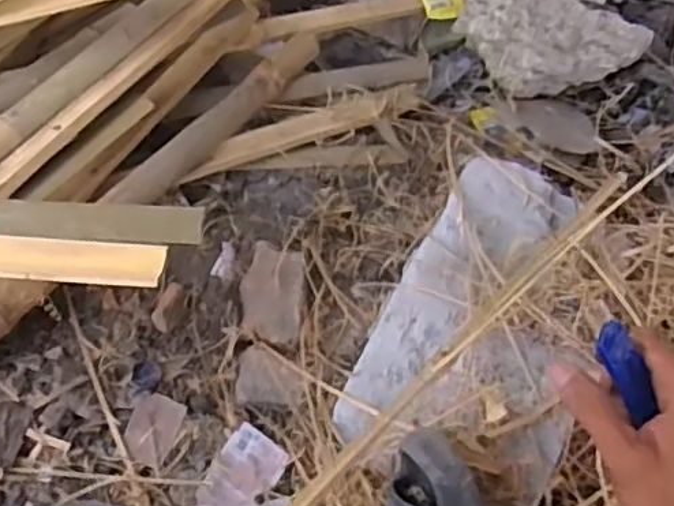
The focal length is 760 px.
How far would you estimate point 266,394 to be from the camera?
756 millimetres

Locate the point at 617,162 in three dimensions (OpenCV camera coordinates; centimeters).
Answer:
(35.3, -11.5, 98.6)

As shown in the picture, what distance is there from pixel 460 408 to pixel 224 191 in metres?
0.38

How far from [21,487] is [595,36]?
0.86 metres

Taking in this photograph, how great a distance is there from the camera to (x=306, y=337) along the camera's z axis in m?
0.79

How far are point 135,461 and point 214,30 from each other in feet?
1.61

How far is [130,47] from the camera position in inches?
31.38

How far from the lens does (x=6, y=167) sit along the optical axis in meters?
0.74

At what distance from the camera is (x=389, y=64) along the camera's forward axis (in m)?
1.04

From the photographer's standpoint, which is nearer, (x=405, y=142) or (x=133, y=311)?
(x=133, y=311)

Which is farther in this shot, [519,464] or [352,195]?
[352,195]

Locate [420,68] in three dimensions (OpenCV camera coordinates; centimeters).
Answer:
(11.4, -25.2, 103.9)

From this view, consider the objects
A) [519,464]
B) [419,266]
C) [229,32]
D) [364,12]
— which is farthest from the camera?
[364,12]

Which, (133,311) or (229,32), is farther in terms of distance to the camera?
(229,32)

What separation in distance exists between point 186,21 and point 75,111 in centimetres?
16.2

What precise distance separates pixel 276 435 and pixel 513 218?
32.9 centimetres

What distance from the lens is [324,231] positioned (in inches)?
34.79

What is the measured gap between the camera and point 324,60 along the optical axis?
1044 mm

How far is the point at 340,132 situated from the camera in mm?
935

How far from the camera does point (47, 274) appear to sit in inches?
22.44

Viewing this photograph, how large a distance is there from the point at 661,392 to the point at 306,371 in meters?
0.38

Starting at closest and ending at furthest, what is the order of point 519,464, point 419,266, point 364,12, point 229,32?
point 519,464, point 419,266, point 229,32, point 364,12

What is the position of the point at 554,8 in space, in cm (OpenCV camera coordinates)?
(28.7, -32.3, 101.3)
